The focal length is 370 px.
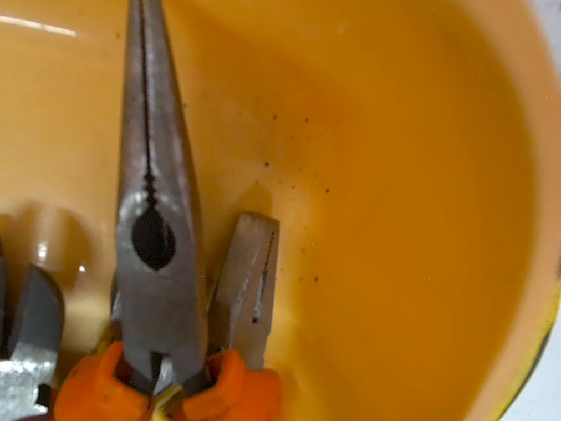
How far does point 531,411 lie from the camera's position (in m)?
0.20

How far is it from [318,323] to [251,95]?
65 mm

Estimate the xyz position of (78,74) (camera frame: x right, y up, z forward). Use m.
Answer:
(-0.049, 0.031, 0.088)

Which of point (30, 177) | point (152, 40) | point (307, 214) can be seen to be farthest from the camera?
point (307, 214)

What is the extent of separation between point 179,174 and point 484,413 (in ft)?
0.23

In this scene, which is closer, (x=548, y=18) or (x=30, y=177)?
(x=30, y=177)

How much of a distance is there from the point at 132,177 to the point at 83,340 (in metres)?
0.07

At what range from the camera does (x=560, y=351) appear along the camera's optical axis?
0.18 meters

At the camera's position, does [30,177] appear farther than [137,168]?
Yes

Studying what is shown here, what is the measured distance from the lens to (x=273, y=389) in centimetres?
9.1

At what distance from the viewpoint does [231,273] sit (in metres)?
0.10

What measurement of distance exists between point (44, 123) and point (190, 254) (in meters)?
0.05

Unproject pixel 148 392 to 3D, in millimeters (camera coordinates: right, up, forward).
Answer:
(-32, -41, 85)

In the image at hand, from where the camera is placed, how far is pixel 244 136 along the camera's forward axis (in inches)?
4.13

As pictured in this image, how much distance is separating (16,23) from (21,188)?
0.120ft

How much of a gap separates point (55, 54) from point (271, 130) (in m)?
0.06

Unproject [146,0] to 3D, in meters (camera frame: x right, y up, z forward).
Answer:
(-0.024, 0.034, 0.066)

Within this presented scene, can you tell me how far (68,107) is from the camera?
8.9cm

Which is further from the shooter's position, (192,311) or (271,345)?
(271,345)

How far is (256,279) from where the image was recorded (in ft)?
0.35

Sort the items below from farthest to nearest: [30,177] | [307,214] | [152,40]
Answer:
1. [307,214]
2. [30,177]
3. [152,40]

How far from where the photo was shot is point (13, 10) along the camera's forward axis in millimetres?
80

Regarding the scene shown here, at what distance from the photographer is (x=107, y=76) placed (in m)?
0.09
